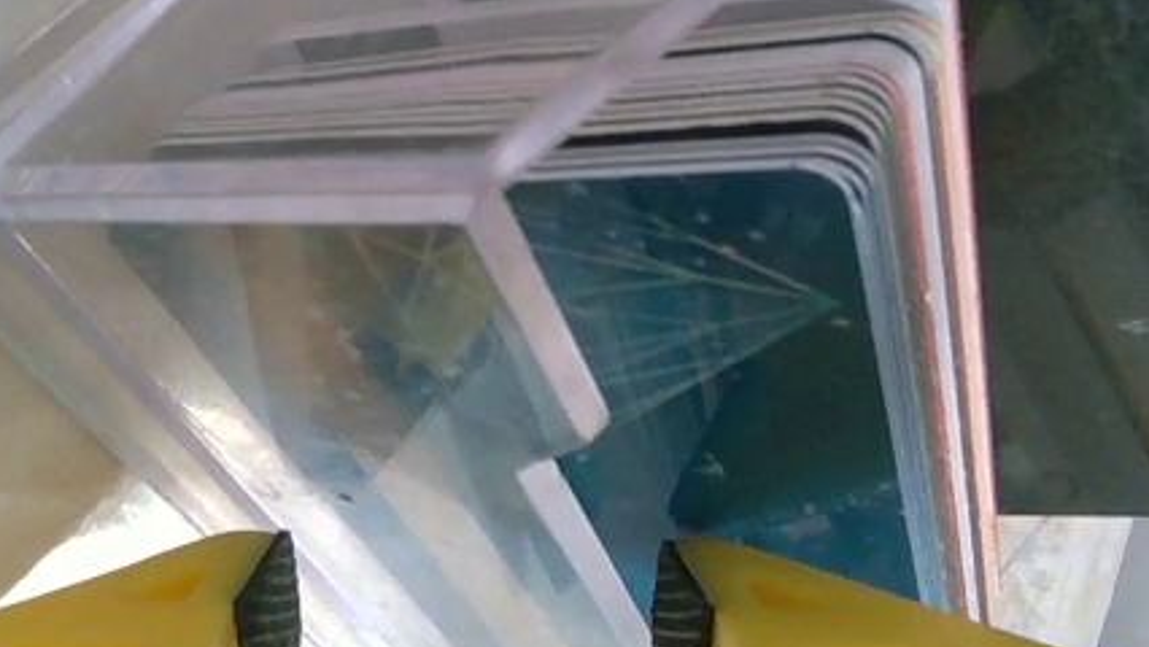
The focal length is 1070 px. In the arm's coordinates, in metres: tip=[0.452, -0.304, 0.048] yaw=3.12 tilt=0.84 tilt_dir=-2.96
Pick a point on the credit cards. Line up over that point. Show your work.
Credit cards: pixel (756, 384)
Spot straight below the gripper: (476, 587)
Error right in the picture ≈ 0.000 m
Error up in the picture ≈ 0.028 m
Picture right, in the arm's axes = (cos(yaw), sin(yaw)) = (cos(3.12), sin(3.12)) = (-1.000, 0.022)
Picture up, in the arm's axes = (-sin(yaw), cos(yaw)) = (-0.022, -1.000)
Move = error right × picture right + error up × picture up = 0.000 × (-1.000, 0.022) + 0.028 × (-0.022, -1.000) = (-0.001, -0.028) m
New position = tip + move = (0.452, -0.304) + (-0.001, -0.028) = (0.451, -0.332) m
Distance to move = √((-0.001)² + (-0.028)²) = 0.028 m
Lined up before the move (within 0.02 m)? 0.028 ≥ 0.02, so no
